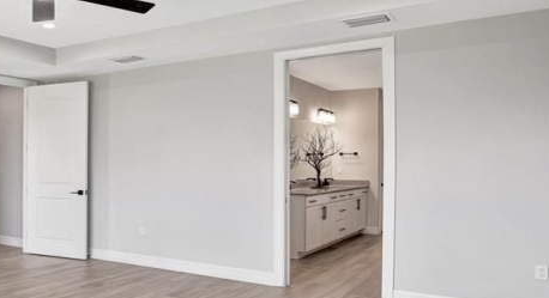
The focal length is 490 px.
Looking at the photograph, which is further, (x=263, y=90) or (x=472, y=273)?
(x=263, y=90)

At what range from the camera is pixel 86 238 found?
5.87 meters

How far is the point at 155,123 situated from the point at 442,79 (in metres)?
3.07

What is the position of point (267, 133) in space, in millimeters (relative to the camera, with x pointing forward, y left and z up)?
(5144, 101, 155)

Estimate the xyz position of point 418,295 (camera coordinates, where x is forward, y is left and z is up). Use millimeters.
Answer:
(4467, -1205, -1276)

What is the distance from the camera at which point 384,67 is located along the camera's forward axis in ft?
15.4

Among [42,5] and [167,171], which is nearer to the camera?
[42,5]

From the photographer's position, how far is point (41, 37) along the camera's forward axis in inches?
196

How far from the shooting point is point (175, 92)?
5.62 m

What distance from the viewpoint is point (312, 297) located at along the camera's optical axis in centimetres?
465

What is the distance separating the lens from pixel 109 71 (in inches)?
233

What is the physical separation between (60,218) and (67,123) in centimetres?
125

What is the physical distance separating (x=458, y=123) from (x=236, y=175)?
2136 mm

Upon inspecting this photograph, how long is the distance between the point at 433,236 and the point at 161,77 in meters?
3.36

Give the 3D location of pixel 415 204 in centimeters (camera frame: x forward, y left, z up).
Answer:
(452, -117, -49)

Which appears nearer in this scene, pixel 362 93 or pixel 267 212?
pixel 267 212

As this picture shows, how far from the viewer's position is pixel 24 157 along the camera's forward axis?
6.19 metres

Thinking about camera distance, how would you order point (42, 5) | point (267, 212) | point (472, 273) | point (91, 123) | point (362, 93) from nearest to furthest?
point (42, 5) → point (472, 273) → point (267, 212) → point (91, 123) → point (362, 93)

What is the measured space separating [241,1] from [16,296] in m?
3.37

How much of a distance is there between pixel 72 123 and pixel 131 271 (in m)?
2.08

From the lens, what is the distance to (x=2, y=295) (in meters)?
4.15

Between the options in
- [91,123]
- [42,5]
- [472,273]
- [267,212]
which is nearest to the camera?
[42,5]

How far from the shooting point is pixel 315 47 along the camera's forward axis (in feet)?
16.2
